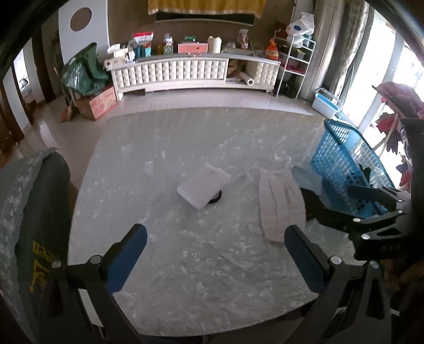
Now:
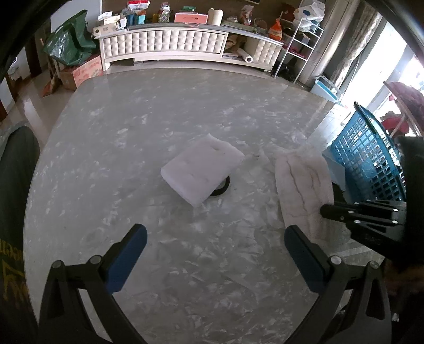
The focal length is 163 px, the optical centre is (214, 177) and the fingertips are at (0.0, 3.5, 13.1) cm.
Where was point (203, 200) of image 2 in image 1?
[203, 206]
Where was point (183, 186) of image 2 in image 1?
[191, 197]
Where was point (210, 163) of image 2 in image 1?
[208, 182]
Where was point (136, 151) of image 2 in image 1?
[160, 177]
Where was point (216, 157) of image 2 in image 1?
[212, 178]
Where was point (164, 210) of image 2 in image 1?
[179, 213]
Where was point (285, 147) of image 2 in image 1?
[267, 168]
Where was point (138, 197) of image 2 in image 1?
[163, 205]
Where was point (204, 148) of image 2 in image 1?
[204, 173]
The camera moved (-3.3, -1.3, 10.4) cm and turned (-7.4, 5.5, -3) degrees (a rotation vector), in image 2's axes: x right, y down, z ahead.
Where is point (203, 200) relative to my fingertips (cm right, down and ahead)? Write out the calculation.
Match in image 1: (203, 206)
Lens distortion: too large to triangulate
Depth ~ 16.5 cm
Right of the camera = (x - centre x) * depth / focal length = (203 - 214) * 16.5 / 163 = -1.1 cm
Down from the camera = (y - centre y) * depth / focal length = (200 - 177) * 16.5 / 163 = 2.3 cm
Offset = (right, down, depth) - fingertips = (-1.1, 2.3, 16.5) - (0.0, 3.5, 13.1) = (-1.1, -1.2, 3.4) cm
Between the fingers? no
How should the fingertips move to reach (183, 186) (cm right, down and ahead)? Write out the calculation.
Match in image 1: (191, 197)
Lens distortion: too large to triangulate
Depth ~ 16.4 cm
Right of the camera = (x - centre x) * depth / focal length = (183 - 214) * 16.4 / 163 = -3.1 cm
Down from the camera = (y - centre y) * depth / focal length = (186 - 177) * 16.4 / 163 = 0.9 cm
Offset = (right, down, depth) - fingertips = (-3.1, 0.9, 16.4) - (0.0, 3.5, 13.1) = (-3.1, -2.6, 3.3) cm
Between the fingers? no
